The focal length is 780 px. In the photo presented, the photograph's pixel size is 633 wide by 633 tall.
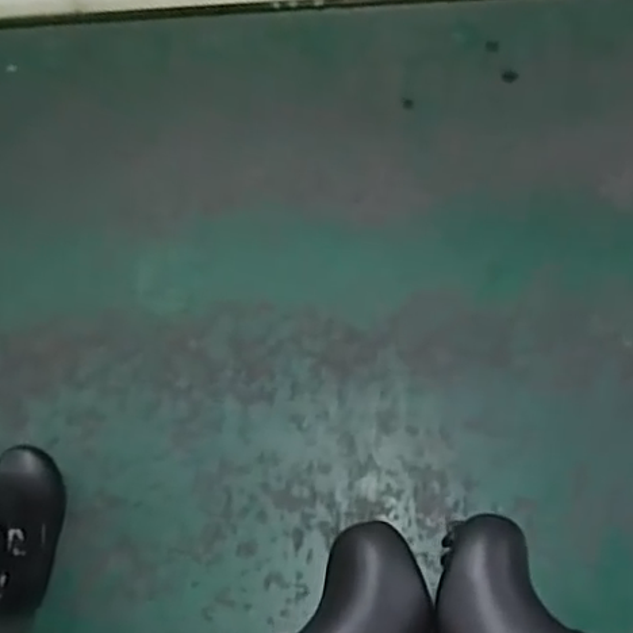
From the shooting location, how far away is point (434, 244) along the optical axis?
0.831 meters

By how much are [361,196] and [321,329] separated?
0.666 feet

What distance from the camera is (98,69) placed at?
109.2 cm

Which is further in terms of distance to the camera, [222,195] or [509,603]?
[222,195]

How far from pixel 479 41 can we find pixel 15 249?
606 mm

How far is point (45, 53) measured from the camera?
1103 mm

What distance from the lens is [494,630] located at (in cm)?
31.1

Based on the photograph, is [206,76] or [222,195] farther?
[206,76]

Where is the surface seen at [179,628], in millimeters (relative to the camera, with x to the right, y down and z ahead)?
(-113, 258, 632)

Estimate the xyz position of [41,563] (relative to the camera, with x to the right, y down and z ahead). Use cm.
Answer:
(-22.8, 20.7, 65.4)

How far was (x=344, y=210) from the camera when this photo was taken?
35.36 inches

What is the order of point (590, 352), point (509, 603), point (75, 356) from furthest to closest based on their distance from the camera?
point (75, 356), point (590, 352), point (509, 603)

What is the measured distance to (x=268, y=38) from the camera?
1061 mm

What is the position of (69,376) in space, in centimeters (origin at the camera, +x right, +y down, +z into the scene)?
(-24.0, 6.2, 79.0)

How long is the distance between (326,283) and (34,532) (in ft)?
1.192

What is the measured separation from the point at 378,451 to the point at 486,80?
0.514m

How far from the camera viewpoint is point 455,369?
28.68 inches

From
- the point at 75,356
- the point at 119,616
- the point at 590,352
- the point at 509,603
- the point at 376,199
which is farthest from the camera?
the point at 376,199

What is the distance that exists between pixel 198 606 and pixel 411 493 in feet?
0.670

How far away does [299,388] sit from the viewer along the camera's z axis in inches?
29.28

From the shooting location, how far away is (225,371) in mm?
765

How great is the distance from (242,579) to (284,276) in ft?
1.066

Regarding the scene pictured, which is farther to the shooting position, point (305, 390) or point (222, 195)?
point (222, 195)
